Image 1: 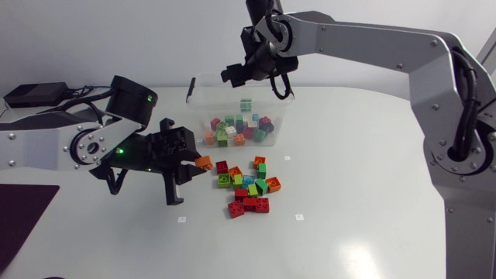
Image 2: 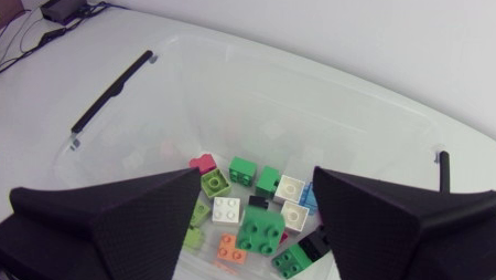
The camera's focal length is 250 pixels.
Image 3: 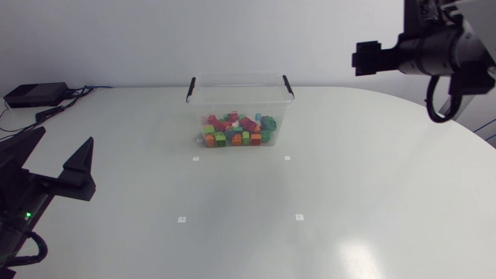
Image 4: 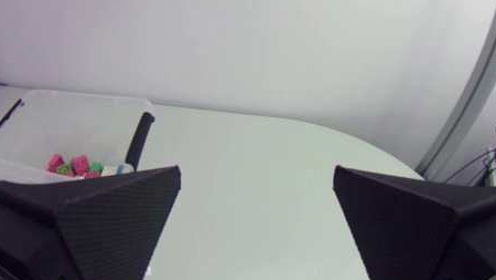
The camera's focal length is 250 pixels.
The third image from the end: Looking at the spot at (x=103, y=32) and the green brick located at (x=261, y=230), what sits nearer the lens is the green brick located at (x=261, y=230).
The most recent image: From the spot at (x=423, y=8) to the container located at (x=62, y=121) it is 925 millimeters.
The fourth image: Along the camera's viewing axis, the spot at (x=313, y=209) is 491 millimeters out.
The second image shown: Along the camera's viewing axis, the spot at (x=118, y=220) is 53 millimeters out.
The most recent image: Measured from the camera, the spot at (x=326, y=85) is 674 millimeters away.
